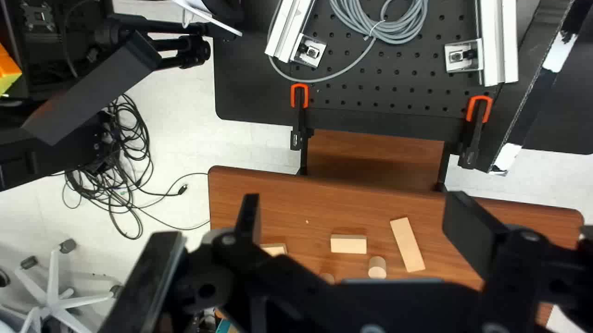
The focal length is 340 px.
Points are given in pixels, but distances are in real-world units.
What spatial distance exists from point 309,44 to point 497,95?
0.919 ft

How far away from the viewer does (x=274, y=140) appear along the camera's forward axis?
1410 millimetres

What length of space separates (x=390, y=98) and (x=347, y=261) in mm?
300

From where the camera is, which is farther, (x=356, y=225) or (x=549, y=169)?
(x=549, y=169)

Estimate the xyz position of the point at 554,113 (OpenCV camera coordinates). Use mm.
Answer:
(358, -75, 472)

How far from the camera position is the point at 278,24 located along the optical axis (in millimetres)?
506

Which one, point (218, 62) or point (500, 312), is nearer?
point (500, 312)

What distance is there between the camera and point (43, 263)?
2.101 metres

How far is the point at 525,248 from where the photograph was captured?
0.108 m

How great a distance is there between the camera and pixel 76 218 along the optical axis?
6.209ft

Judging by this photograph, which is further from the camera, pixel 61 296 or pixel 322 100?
pixel 61 296

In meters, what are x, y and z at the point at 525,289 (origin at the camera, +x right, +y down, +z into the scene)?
(0.057, 0.030, 0.084)

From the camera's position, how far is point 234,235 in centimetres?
11.7

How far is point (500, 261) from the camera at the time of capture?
0.096 m

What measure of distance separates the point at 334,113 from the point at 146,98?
48.37 inches

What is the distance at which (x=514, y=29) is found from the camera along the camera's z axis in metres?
0.429

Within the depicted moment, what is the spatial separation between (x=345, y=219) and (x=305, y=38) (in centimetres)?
30.6
